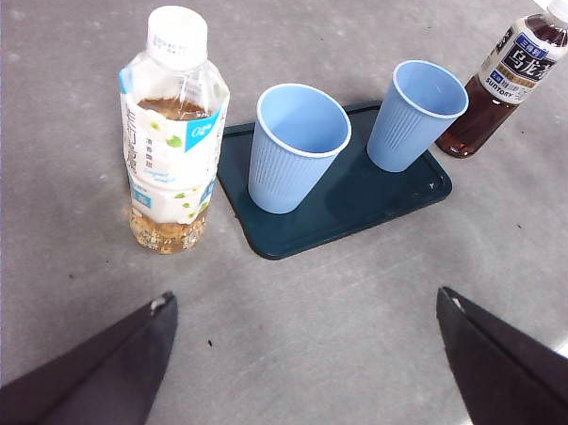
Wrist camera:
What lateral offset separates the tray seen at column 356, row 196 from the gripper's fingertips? right: 0.052 m
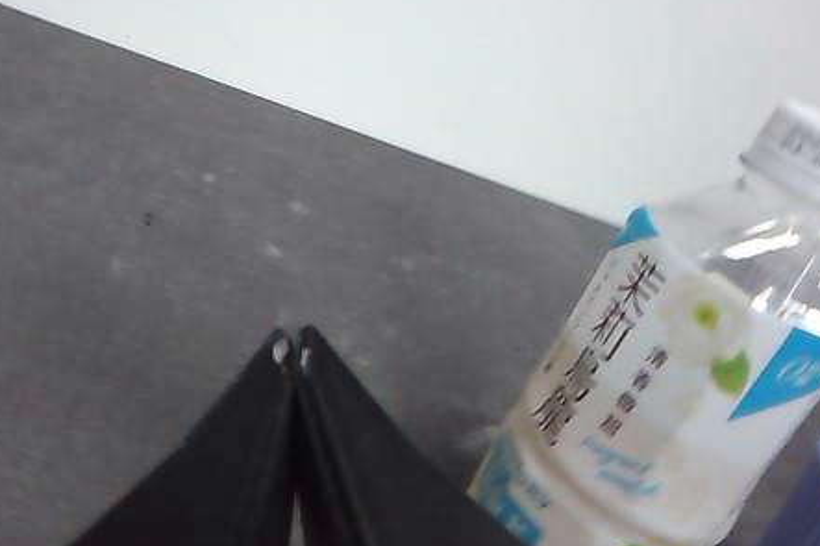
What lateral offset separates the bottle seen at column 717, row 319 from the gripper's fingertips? right: 0.101 m
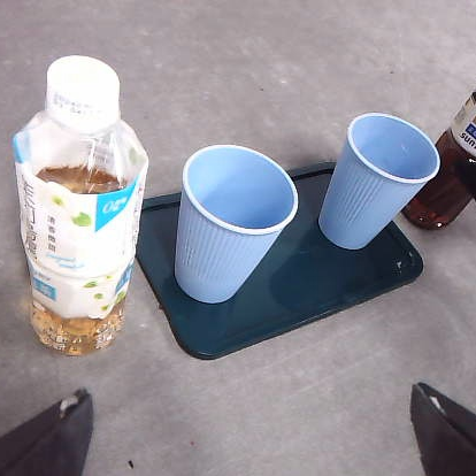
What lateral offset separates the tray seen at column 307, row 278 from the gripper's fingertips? right: 0.048 m
